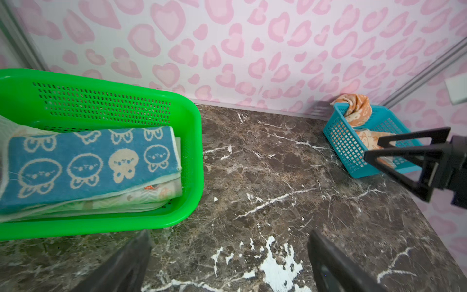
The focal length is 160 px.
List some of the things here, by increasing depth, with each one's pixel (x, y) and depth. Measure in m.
- blue towel: [56, 168]; 0.278 m
- green plastic basket: [53, 102]; 0.331 m
- blue plastic basket: [350, 149]; 0.534 m
- orange cloth: [359, 111]; 0.584 m

